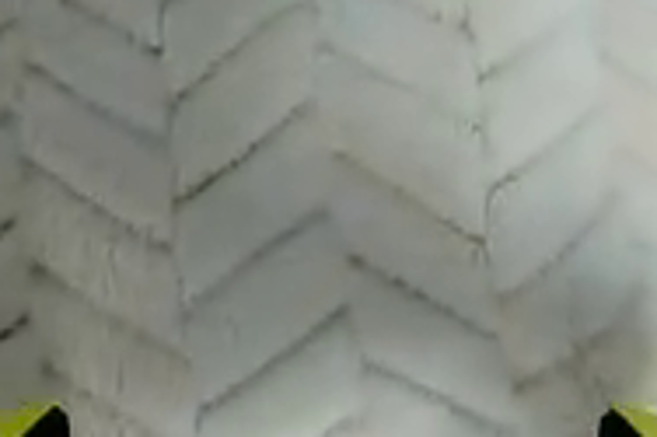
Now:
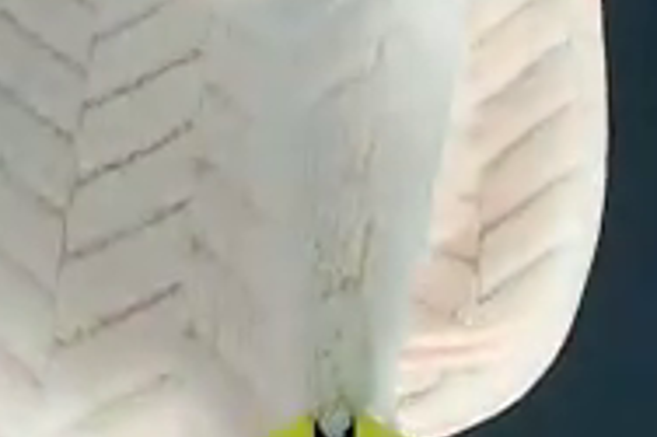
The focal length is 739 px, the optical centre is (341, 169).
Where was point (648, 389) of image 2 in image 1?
out of view
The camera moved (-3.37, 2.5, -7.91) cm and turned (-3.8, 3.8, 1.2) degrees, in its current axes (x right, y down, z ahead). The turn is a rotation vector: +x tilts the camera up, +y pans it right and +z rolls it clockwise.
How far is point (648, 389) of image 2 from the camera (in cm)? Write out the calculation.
Match in image 1: out of view, so can't triangulate
Depth by eye ≈ 19.8 cm
